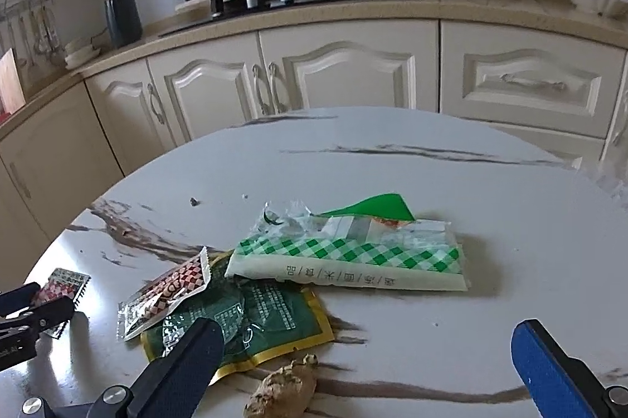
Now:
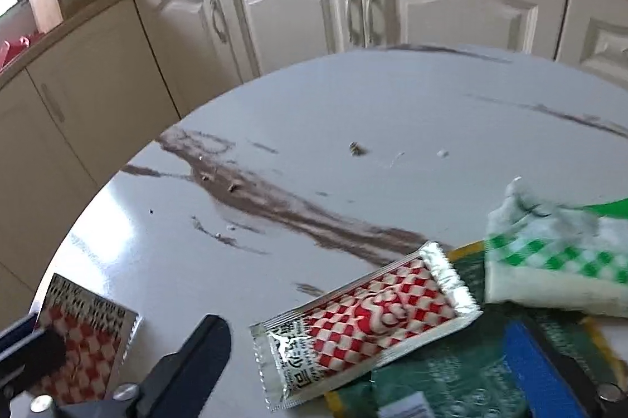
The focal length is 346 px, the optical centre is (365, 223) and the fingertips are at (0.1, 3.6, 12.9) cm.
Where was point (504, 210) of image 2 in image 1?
[257, 224]
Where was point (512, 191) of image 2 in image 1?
[263, 212]
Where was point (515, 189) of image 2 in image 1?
[264, 210]
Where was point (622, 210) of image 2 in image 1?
[354, 210]
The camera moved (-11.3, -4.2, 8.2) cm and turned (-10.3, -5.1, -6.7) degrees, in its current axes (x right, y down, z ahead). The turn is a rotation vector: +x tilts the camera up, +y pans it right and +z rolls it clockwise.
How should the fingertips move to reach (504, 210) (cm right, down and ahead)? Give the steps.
Match in image 1: (257, 224)
Lens distortion: small
With the camera's turn undone = (257, 224) rotated by (10.3, 5.1, 6.7) degrees = (293, 151)
Disparity in x = 293 - 504 = -211 px
Pixels from centre = 293 - 365 = -72 px
Depth = (focal length * move right - pixels from centre * move ahead) / disparity = (346 * (-11.3) - (-72) * 8.2) / (-211) = (-3909.8 - (-590.4)) / (-211) = -3319.4 / (-211) = 15.7 cm
Right of the camera: about 6.7 cm
Down from the camera: about -0.6 cm
Offset = (right, down, depth) - fingertips = (6.7, -0.6, 15.7) - (0.1, 3.6, 12.9) = (6.6, -4.2, 2.8) cm
Between the fingers? no
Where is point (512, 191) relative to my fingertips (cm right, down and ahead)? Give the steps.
Match in image 1: (263, 212)
Lens distortion: too large to triangulate
Depth by eye: about 15.1 cm
Right of the camera: about 6.9 cm
Down from the camera: about -1.5 cm
Offset = (right, down, depth) - fingertips = (6.9, -1.5, 15.1) - (0.1, 3.6, 12.9) = (6.8, -5.1, 2.2) cm
Between the fingers? no
